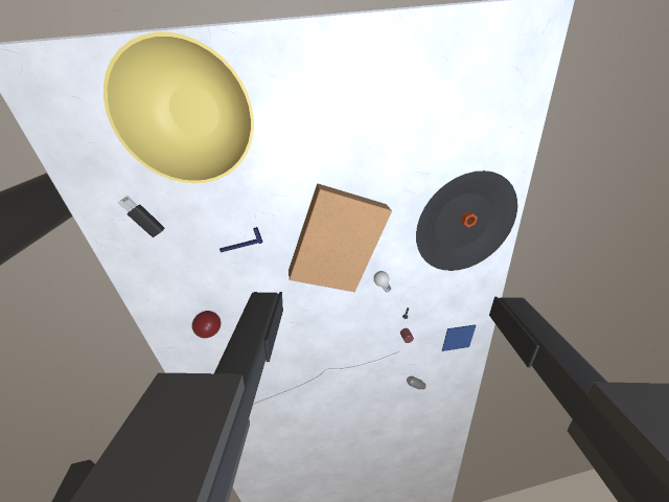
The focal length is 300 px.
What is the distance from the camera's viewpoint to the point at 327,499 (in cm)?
83.6

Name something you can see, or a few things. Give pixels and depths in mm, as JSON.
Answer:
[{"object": "ball", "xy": [206, 324], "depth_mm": 422}, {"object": "plate", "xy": [455, 236], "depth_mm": 467}, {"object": "hex key", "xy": [245, 244], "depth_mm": 405}, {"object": "bowl", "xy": [178, 107], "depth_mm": 316}, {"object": "bulb", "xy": [382, 280], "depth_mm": 458}, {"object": "nut", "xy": [467, 217], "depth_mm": 441}]

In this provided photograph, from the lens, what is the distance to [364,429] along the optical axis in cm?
69.5

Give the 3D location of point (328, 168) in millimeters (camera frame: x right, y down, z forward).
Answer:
(-7, -106, 382)

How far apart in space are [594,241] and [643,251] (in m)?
0.466

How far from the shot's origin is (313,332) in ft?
1.690

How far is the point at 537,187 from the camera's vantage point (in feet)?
5.138

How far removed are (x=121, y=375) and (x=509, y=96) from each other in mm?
2111

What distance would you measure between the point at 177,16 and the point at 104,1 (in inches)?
8.22

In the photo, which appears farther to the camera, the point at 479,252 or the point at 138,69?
the point at 479,252

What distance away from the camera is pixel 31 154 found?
1084 millimetres

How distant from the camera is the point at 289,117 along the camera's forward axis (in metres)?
0.344

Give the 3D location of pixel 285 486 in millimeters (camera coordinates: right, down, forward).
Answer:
(-124, 602, 758)

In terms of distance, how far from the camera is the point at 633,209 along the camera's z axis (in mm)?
1770

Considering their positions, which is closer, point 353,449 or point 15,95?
point 15,95

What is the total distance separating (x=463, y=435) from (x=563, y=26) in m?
0.890

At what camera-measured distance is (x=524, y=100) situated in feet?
1.267

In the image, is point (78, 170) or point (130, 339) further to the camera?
point (130, 339)
